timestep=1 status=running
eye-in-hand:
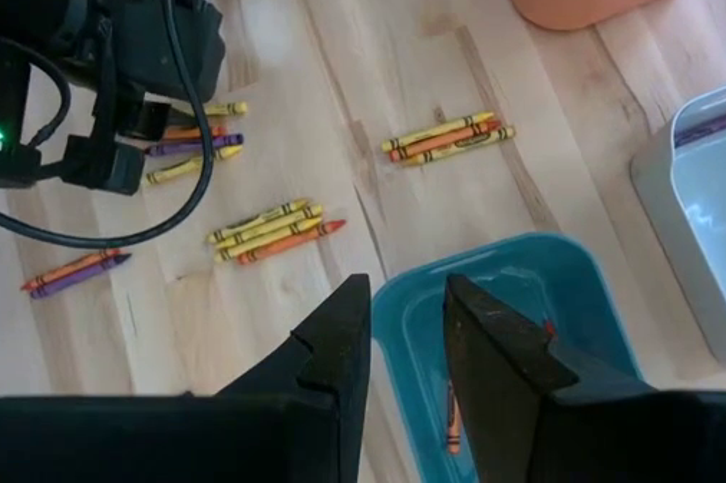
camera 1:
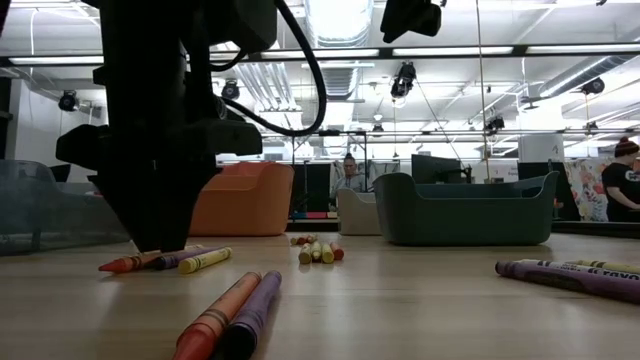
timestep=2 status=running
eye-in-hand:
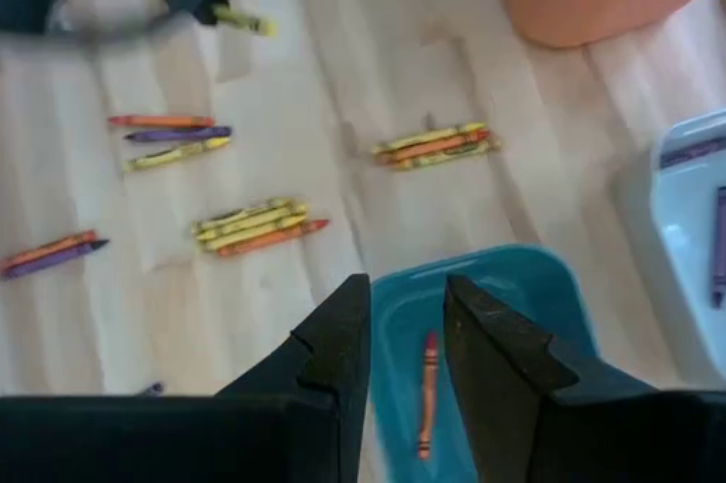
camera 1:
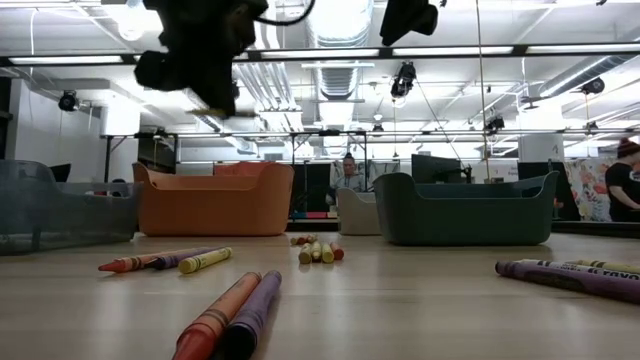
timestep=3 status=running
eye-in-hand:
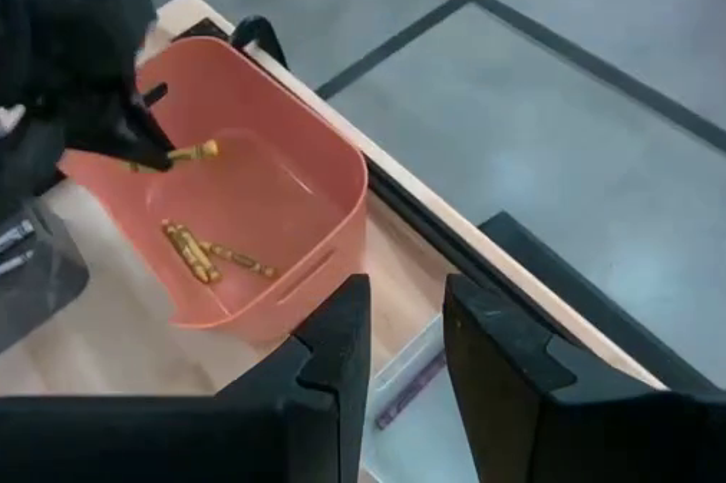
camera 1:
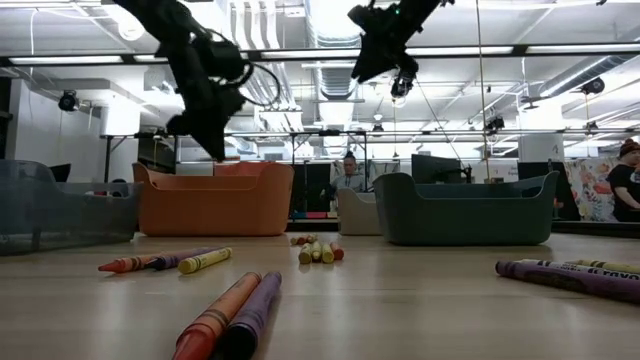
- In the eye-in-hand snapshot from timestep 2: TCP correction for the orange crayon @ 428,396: right by 3.1 cm; down by 18.4 cm
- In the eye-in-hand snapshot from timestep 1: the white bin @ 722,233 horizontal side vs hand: right
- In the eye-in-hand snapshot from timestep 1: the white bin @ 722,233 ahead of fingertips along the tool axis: 21.7 cm
